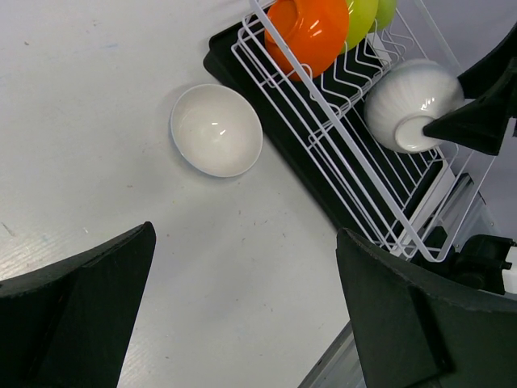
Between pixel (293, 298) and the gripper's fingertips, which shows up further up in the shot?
The gripper's fingertips.
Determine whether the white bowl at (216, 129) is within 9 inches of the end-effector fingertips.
No.
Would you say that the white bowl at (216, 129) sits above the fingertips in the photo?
Yes.
